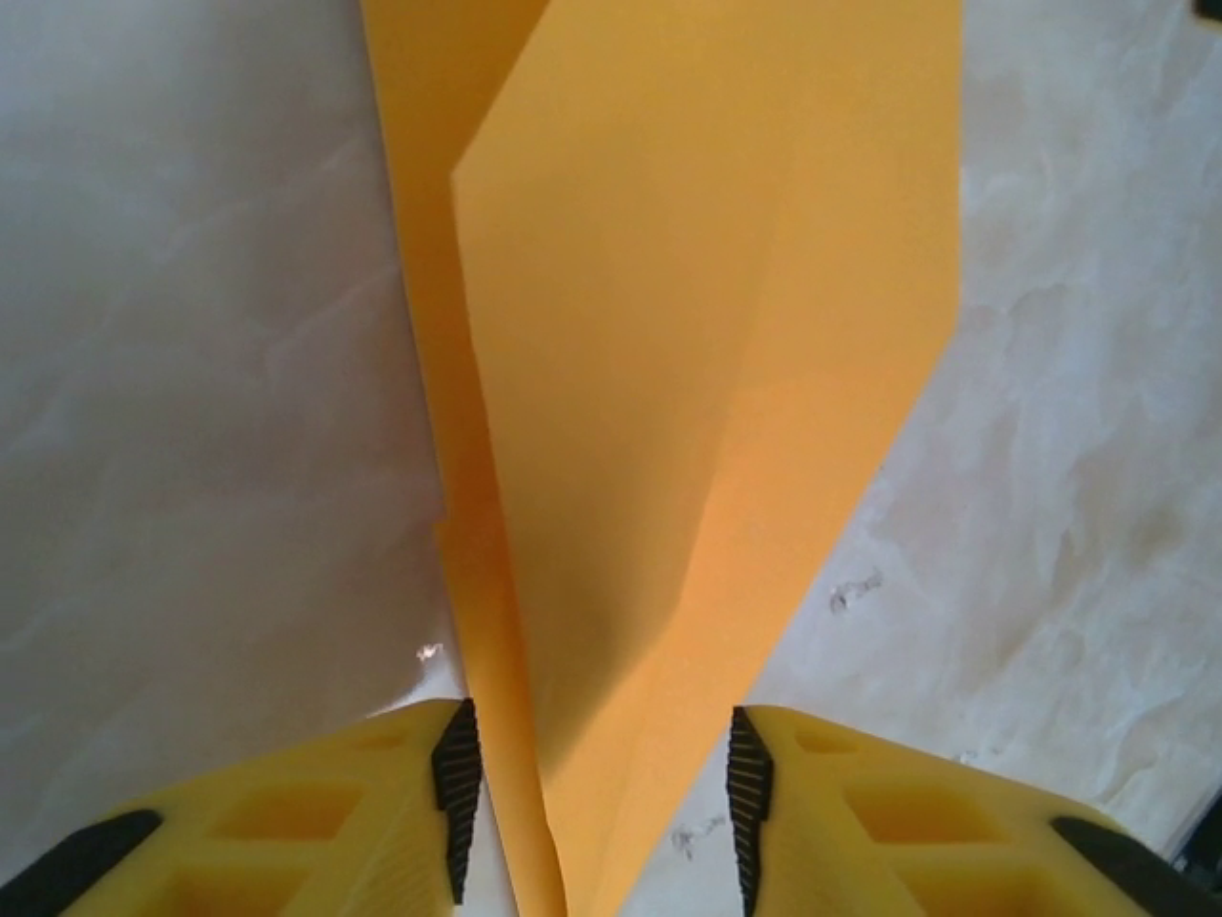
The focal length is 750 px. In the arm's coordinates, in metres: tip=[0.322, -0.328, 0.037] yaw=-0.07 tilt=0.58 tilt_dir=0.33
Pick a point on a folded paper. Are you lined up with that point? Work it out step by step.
Folded paper: at (688, 383)
Going straight down, the gripper lands at: (546, 682)
Offset right in the picture ≈ 0.023 m
Offset up in the picture ≈ 0.042 m
Picture right, in the arm's axes = (cos(yaw), sin(yaw)) = (cos(-0.07), sin(-0.07)) = (0.998, -0.070)
Picture up, in the arm's axes = (-sin(yaw), cos(yaw)) = (0.070, 0.998)
Move = offset right × picture right + offset up × picture up = 0.023 × (0.998, -0.070) + 0.042 × (0.070, 0.998) = (0.026, 0.040) m
New position = tip + move = (0.322, -0.328) + (0.026, 0.040) = (0.348, -0.288) m
Length of the move = √(0.026² + 0.040²) = 0.048 m
Lined up (within 0.02 m)? 0.048 ≥ 0.02, so no
